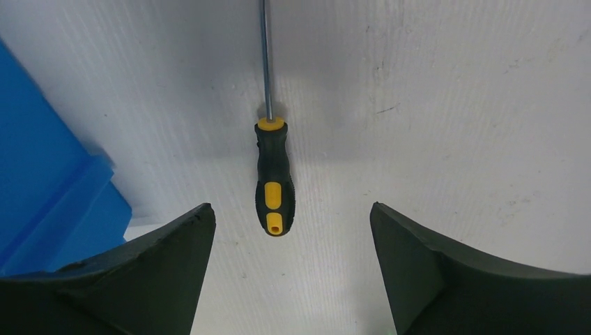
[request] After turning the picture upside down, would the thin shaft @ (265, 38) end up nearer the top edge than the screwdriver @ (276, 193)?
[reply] no
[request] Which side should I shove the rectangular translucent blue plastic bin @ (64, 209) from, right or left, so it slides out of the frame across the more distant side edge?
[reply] left
